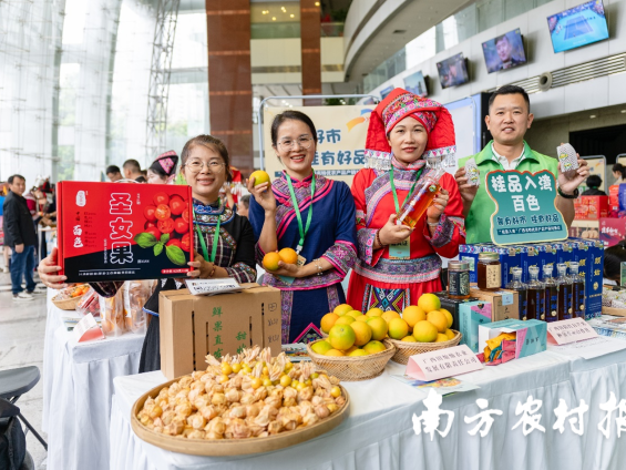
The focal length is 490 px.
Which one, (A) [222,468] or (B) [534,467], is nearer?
(A) [222,468]

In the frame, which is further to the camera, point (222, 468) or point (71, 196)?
point (71, 196)

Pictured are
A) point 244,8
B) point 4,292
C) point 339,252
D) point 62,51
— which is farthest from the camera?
point 62,51

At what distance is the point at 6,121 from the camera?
13.1 metres

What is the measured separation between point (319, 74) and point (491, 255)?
997 centimetres

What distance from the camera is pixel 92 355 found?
1905 mm

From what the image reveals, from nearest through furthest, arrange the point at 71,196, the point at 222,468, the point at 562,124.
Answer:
the point at 222,468
the point at 71,196
the point at 562,124

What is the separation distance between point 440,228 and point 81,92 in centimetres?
1796

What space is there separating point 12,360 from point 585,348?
4.31 m

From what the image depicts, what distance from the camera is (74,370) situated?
6.16ft

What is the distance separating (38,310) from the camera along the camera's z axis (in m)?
5.99

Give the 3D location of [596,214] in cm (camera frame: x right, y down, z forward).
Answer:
(327, -24, 564)

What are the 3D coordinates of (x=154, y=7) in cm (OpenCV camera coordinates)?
(-579, -834, 1817)

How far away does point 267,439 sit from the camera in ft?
3.17

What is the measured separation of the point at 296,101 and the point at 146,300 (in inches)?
473

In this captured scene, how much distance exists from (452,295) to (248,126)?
862cm

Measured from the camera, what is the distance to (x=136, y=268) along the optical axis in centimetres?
141

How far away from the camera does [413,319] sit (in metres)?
1.51

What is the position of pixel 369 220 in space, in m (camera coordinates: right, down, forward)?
(0.23, -0.06, 2.04)

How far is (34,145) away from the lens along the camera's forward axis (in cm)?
1483

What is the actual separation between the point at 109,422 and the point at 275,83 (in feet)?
37.7

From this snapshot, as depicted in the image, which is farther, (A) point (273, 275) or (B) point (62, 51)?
(B) point (62, 51)

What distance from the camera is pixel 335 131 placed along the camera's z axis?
3978mm
